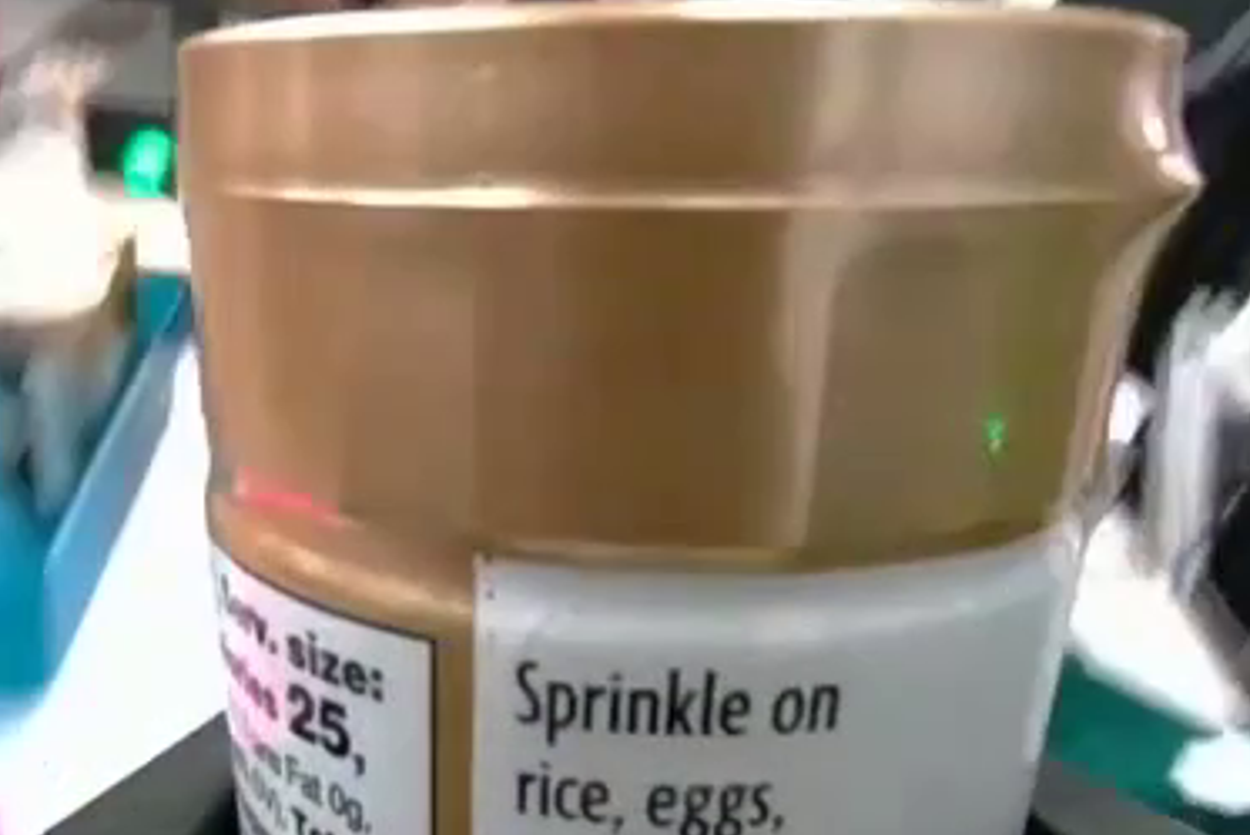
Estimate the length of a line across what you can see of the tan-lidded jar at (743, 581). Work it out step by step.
True size ≈ 5.1 cm
Edges: (219, 581), (1070, 581)
Size in the image = 1070 - 219 = 851 px
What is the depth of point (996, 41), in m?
0.048
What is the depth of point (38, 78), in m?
3.491
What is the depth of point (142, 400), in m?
0.500
